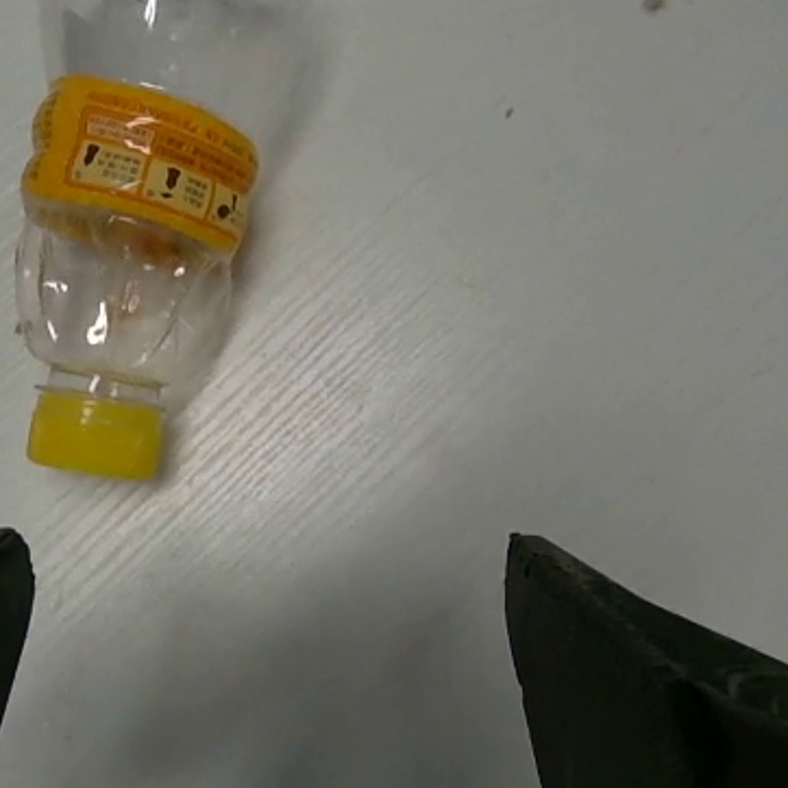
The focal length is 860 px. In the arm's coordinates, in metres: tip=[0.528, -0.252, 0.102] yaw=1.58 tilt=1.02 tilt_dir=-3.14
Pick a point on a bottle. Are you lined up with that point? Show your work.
Bottle: at (173, 25)
Spot straight below the gripper: (275, 560)
Error right in the image ~ -0.023 m
Error up in the image ~ 0.120 m
Image right, in the arm's axes = (cos(yaw), sin(yaw)) = (cos(1.58), sin(1.58)) = (-0.009, 1.000)
Image up, in the arm's axes = (-sin(yaw), cos(yaw)) = (-1.000, -0.009)
Move = error right * image right + error up * image up = -0.023 * (-0.009, 1.000) + 0.120 * (-1.000, -0.009) = (-0.120, -0.024) m
Target = tip + move = (0.528, -0.252) + (-0.120, -0.024) = (0.408, -0.276) m
Distance to move = sqrt((-0.120)**2 + (-0.024)**2) = 0.122 m
Lined up (within 0.02 m)? 0.122 >= 0.02, so no
